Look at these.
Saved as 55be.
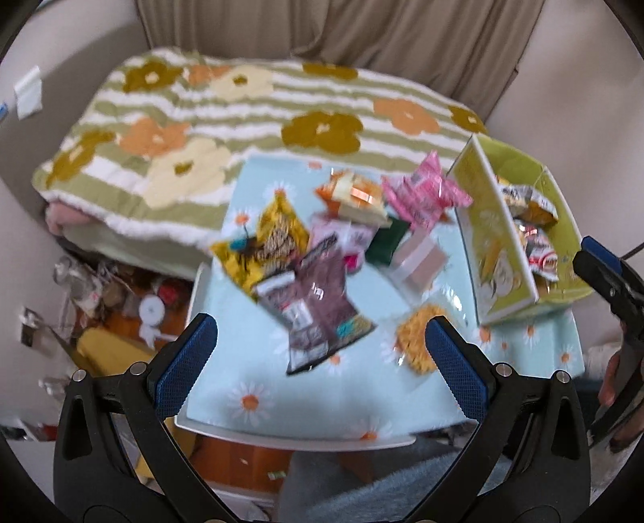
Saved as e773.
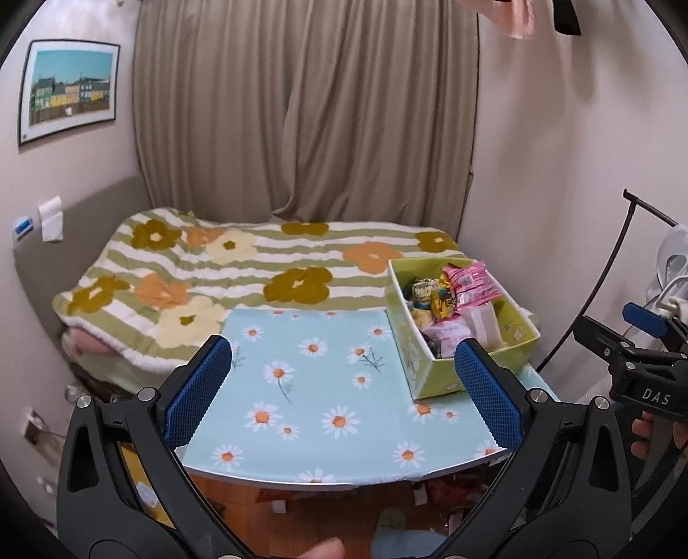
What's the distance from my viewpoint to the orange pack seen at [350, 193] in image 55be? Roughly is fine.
314 mm
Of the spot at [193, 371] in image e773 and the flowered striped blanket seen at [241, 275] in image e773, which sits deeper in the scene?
the flowered striped blanket seen at [241, 275] in image e773
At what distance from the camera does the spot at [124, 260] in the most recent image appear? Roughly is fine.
945 mm
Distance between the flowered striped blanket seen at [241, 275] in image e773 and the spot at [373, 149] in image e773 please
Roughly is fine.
1050 mm
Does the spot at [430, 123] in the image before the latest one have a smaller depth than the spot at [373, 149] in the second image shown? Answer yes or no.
yes
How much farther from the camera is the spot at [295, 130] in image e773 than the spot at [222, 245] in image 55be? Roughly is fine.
1042 mm
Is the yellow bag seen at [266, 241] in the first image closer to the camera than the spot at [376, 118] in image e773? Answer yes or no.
yes
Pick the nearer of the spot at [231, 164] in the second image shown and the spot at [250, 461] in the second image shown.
the spot at [250, 461] in the second image shown
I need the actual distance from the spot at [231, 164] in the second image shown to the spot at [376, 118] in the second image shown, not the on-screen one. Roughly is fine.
942 mm
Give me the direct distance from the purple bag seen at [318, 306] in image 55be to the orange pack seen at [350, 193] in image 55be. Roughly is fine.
151 mm
